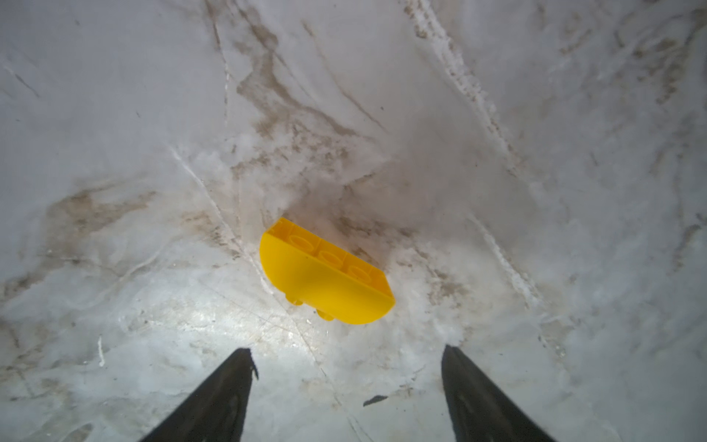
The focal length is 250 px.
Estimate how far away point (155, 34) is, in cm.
11.6
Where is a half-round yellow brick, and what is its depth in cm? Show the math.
Pixel: (325, 275)
Endpoints: (259, 245), (386, 313)
Size in pixels = √((386 − 259)² + (313 − 245)²) = 144 px
Real size ≈ 6.2 cm
Depth = focal length × real size / size in pixels = 250 × 6.2 / 144 = 10.8 cm
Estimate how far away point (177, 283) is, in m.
0.137
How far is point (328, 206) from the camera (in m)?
0.133
